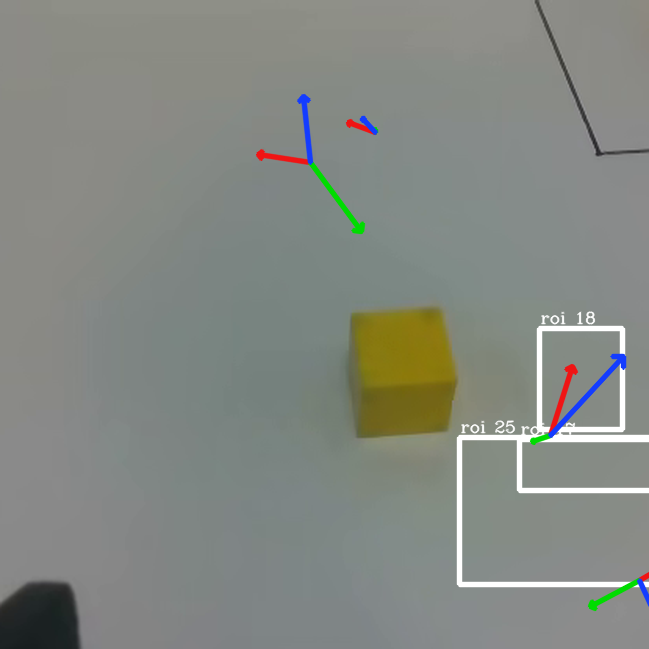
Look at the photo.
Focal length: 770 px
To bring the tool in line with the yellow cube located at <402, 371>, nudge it right.
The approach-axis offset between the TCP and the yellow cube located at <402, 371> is 9 in.
